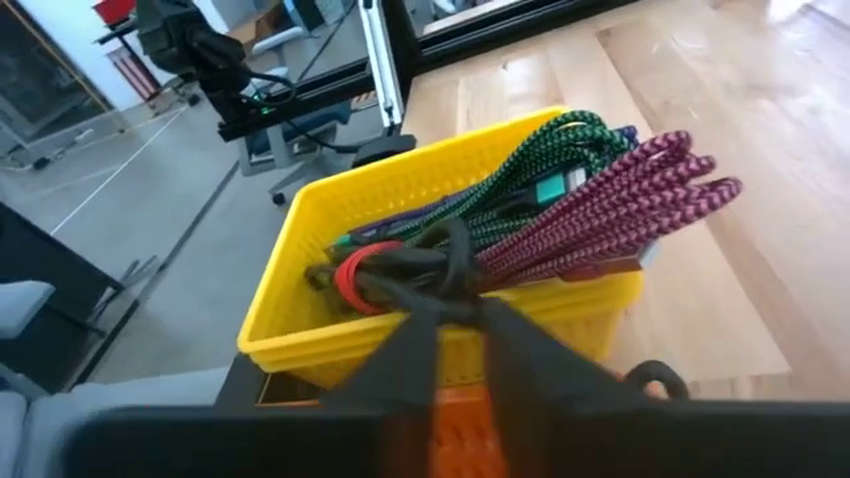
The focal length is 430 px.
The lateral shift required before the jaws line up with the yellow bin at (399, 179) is 23 mm left.
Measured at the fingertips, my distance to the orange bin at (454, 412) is 32 mm.
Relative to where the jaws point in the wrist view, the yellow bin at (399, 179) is 6 mm up.
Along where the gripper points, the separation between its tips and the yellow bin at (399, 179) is 128 mm.
